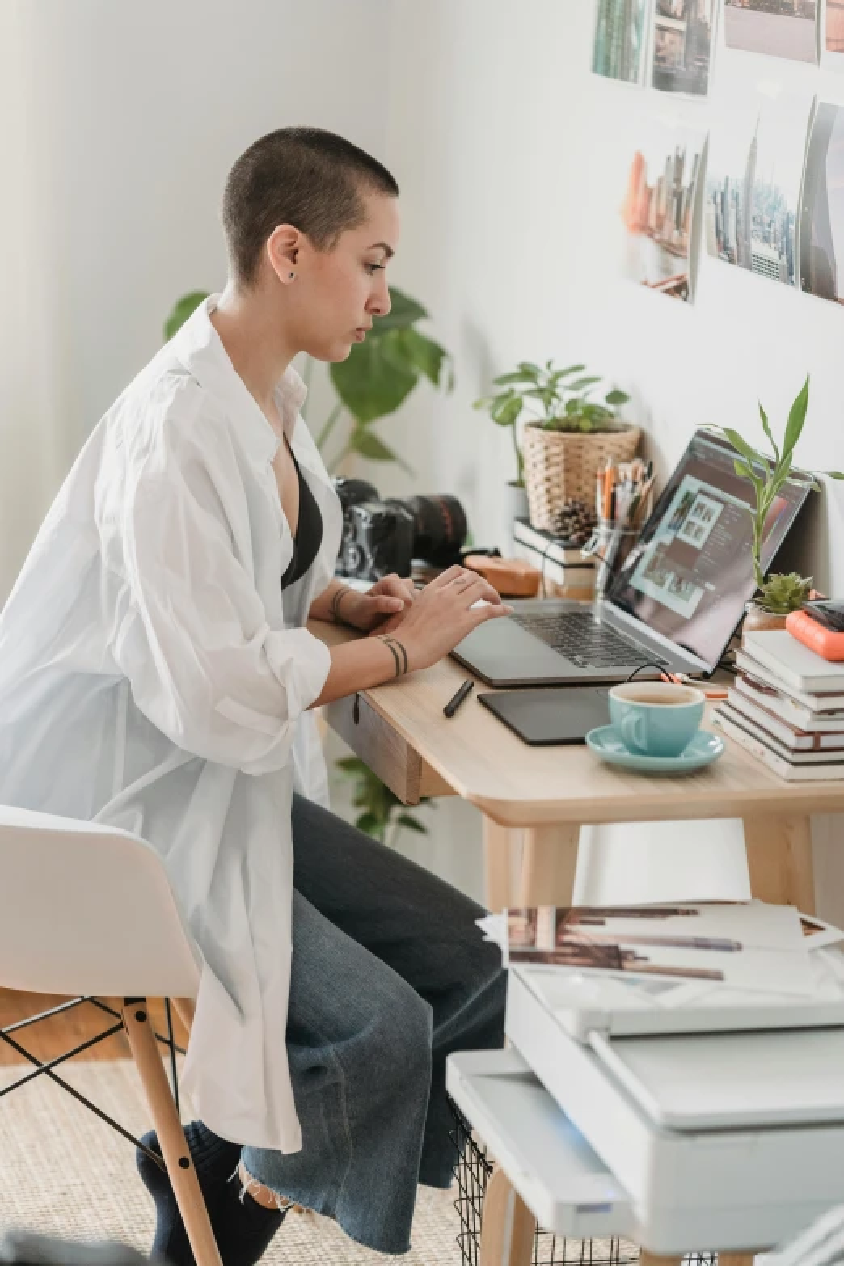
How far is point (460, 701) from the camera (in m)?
3.349
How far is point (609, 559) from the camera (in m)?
3.873
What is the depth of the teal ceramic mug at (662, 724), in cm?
316.2
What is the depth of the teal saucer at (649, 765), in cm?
316.9
